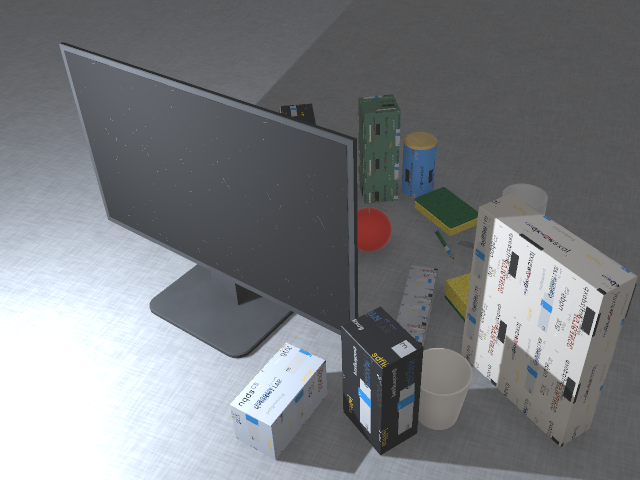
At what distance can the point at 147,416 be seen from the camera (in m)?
1.032

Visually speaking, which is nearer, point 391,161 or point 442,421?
point 442,421

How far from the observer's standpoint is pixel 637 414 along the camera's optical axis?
3.286 ft

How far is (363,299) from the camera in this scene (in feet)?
3.970

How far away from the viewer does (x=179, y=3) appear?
7.842 feet

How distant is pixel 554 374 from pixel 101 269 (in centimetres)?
81.3

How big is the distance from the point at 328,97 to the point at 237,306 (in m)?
0.791

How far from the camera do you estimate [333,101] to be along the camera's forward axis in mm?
1787

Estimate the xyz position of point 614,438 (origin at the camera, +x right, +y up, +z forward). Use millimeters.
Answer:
(405, -273, 972)

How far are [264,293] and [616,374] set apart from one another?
1.794 ft

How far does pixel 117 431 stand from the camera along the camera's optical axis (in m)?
1.014

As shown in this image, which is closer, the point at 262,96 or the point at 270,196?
the point at 270,196

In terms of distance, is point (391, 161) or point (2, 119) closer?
point (391, 161)

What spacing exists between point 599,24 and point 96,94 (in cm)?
160.9

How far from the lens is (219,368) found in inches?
43.30

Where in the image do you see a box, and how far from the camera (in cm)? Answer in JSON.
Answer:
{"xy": [379, 148], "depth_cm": 135.5}

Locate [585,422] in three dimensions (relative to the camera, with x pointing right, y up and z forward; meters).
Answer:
(0.362, -0.249, 0.964)

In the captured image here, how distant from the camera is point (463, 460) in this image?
0.954 metres

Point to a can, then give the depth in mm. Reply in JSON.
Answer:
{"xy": [419, 164], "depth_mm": 1383}
